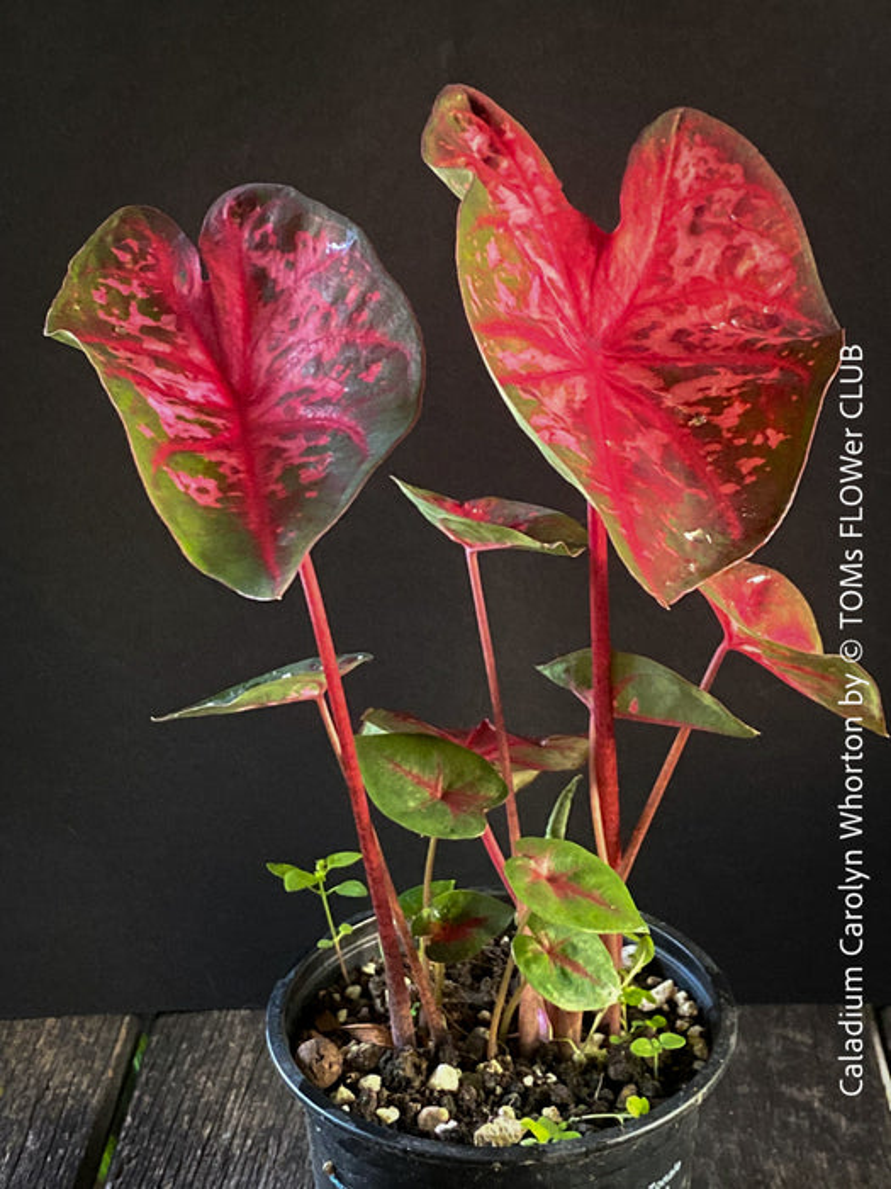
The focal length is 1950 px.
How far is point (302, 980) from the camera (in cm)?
62.6
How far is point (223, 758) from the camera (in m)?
0.753
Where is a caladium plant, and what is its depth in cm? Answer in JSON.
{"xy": [605, 406], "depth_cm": 48.8}
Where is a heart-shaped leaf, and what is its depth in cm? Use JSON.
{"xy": [649, 332], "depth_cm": 49.8}
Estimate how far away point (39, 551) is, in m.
0.713
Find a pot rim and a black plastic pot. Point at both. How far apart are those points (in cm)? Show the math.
Pot rim: at (521, 1152), depth ≈ 54.1 cm
Black plastic pot: at (518, 1164), depth ≈ 54.1 cm
Gap across the image ≈ 0.3 cm
Depth gap = 54.1 − 54.1 = 0.0 cm
Distance = √(gap across the image² + depth gap²) = √(0.3² + 0.0²) = 0.3 cm
